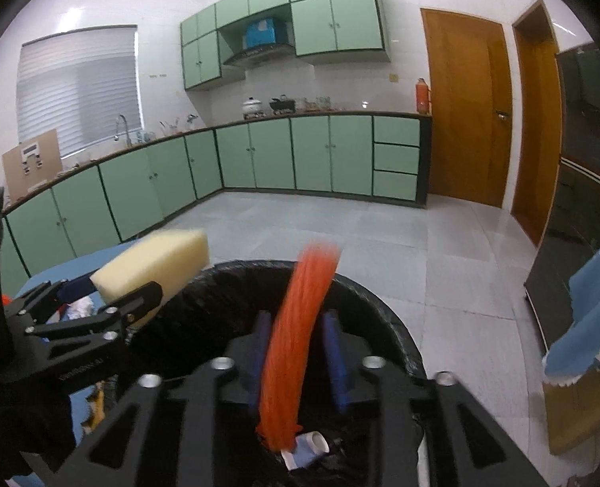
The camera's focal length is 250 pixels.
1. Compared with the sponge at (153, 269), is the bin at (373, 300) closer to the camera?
No.
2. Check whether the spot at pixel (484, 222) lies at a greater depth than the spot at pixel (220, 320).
Yes.
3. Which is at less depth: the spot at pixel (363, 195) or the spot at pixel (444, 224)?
The spot at pixel (444, 224) is closer to the camera.
